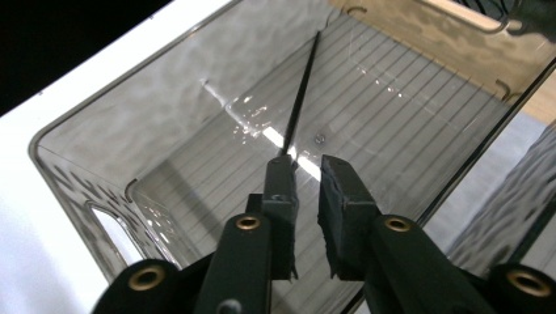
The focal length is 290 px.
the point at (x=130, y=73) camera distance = 15.4 cm
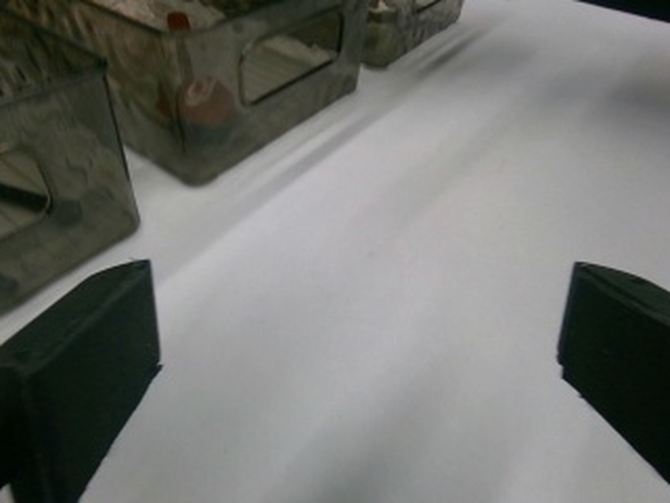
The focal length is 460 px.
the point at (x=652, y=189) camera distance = 26.9 cm
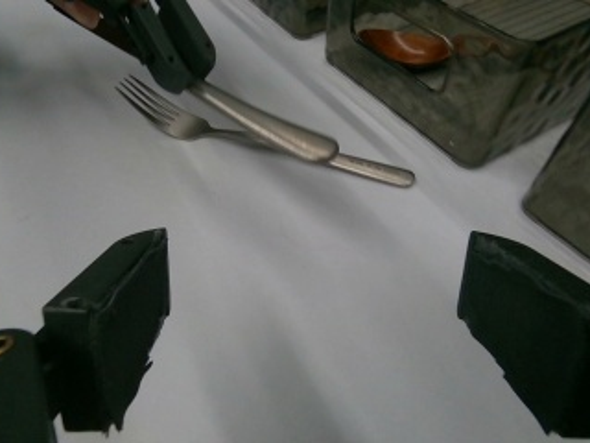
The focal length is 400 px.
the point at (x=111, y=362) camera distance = 6.5 cm
